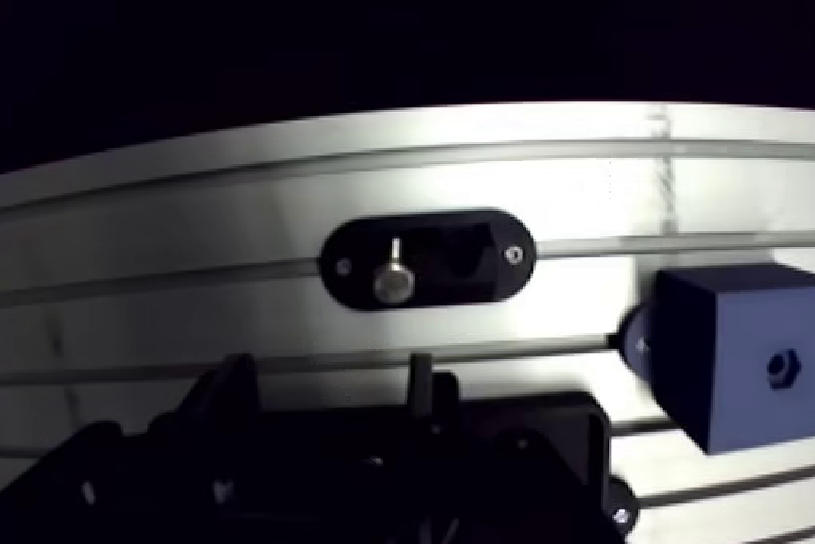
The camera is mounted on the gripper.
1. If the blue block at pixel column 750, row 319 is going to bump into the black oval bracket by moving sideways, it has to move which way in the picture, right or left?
Left
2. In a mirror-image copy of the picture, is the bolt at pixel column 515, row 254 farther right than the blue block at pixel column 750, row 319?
Yes
